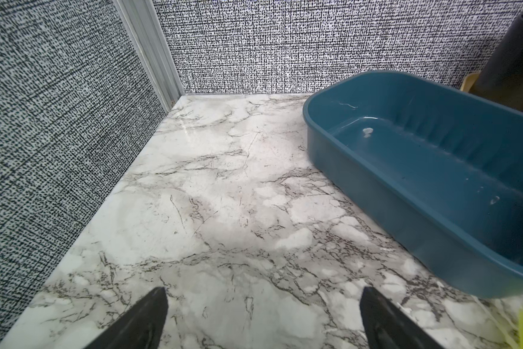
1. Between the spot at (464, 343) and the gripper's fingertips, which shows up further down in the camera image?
The spot at (464, 343)
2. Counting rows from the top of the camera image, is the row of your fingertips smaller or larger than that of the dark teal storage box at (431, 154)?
Larger
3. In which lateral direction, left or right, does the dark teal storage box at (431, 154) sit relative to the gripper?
Right
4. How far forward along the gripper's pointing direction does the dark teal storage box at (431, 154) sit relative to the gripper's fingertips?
About 7.0 in
